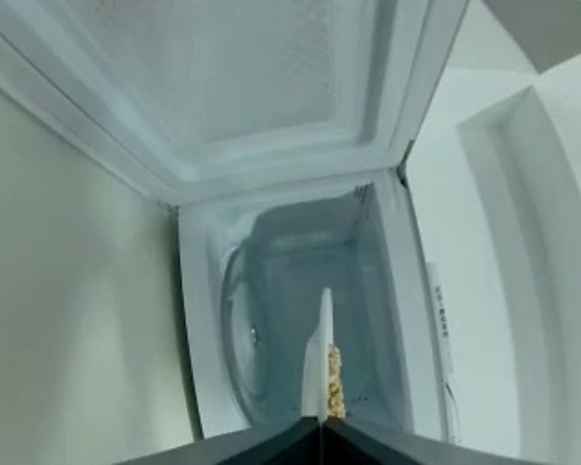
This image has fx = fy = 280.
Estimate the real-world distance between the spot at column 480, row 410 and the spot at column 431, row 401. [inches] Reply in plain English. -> The distance from the spot at column 480, row 410 to the spot at column 431, row 401 is 17.8 in.
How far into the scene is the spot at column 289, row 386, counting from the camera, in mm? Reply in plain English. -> The z-distance from the camera to the spot at column 289, row 386 is 441 mm.
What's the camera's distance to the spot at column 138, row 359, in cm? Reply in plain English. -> The spot at column 138, row 359 is at a depth of 19.7 cm.
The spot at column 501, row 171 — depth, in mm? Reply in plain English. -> The camera sees the spot at column 501, row 171 at a depth of 614 mm.
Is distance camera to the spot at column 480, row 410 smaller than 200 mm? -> no
